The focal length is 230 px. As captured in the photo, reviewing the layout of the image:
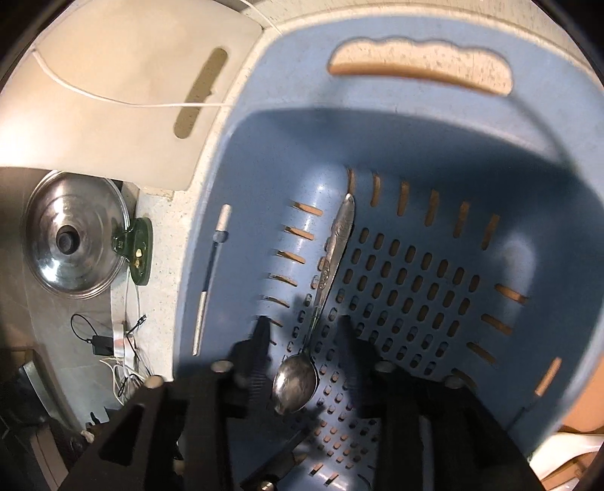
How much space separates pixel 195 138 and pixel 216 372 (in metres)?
0.28

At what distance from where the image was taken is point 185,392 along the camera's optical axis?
67 millimetres

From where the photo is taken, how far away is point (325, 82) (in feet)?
0.23

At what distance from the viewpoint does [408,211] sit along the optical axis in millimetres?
121

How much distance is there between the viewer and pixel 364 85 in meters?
0.06

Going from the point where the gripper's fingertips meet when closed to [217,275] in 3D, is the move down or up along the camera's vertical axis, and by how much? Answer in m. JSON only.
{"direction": "up", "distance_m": 0.028}

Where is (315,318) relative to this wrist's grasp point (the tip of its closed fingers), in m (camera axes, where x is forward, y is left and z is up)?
(0.028, -0.007, -0.002)

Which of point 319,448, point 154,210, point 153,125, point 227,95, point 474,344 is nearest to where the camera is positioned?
point 474,344

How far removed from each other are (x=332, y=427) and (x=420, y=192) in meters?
0.17

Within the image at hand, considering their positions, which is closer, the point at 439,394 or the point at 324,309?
the point at 439,394

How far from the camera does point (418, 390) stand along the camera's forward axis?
6.5 cm

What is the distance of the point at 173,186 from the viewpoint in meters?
0.25

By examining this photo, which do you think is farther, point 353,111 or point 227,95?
point 227,95

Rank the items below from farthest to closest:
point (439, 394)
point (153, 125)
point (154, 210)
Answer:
1. point (154, 210)
2. point (153, 125)
3. point (439, 394)

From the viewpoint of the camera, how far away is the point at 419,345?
11.6 centimetres

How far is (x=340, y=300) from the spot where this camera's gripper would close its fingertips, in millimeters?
31

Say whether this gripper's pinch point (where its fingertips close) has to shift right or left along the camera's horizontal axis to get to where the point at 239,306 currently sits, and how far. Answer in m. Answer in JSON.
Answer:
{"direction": "left", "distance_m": 0.045}

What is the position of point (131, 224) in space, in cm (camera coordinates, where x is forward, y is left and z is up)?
(39.9, 37.1, 8.1)

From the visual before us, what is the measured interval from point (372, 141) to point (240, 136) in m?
0.07

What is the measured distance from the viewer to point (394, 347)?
125 mm

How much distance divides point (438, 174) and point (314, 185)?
0.09m

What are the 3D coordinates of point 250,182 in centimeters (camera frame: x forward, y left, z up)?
(12.4, 3.0, 4.5)

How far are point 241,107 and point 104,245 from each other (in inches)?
19.19

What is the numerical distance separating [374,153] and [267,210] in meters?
0.07

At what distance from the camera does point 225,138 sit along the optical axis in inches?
4.04

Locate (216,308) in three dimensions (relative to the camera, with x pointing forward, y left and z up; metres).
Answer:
(0.141, 0.056, -0.030)

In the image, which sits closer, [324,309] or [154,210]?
[324,309]
